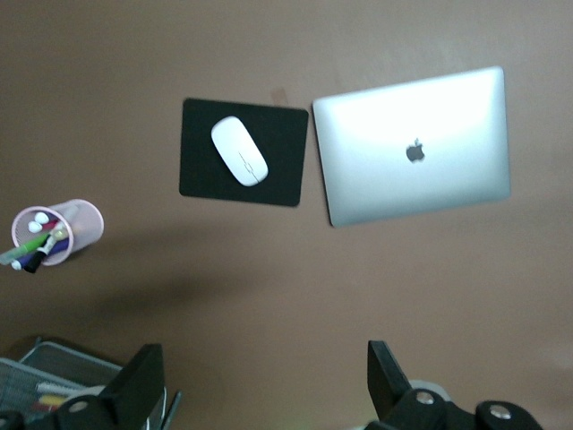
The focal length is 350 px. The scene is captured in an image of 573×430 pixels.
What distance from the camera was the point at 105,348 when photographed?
2.140 feet

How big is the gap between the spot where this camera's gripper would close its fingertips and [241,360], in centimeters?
53.5

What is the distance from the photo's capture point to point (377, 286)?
616 mm

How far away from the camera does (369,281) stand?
0.615 m

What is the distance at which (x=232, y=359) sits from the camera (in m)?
0.651

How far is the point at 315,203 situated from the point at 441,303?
0.957ft

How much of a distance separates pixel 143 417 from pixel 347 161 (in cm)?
49.3

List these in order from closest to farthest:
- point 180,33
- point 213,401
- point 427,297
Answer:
point 180,33 → point 427,297 → point 213,401

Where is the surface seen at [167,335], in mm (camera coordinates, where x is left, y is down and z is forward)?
(226, 217, 644)

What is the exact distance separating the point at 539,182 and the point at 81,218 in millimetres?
761

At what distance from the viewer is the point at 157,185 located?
0.588m

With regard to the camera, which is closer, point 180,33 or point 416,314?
point 180,33

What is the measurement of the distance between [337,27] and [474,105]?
0.250 m

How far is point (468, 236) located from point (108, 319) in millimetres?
665

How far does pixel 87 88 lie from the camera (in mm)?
558

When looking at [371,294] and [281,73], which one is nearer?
[281,73]

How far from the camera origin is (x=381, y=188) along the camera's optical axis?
1.889 ft

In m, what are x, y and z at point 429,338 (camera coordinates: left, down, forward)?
(-0.258, 0.219, 0.635)

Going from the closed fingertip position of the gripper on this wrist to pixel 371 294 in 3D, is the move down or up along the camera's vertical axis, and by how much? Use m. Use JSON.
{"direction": "down", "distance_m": 0.072}

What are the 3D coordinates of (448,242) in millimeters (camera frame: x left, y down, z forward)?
(-276, 40, 597)

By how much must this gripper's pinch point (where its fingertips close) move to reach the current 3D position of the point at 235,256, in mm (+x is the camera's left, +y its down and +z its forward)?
(83, 4, 447)

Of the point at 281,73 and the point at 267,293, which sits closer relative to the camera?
the point at 281,73

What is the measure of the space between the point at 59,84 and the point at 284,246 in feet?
1.489

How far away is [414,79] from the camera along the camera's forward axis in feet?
1.790

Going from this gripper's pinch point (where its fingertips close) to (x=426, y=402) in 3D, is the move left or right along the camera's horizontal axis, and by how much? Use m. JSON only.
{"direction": "right", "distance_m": 0.050}

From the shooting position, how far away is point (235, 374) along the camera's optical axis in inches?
25.90

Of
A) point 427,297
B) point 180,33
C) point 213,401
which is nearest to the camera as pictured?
point 180,33
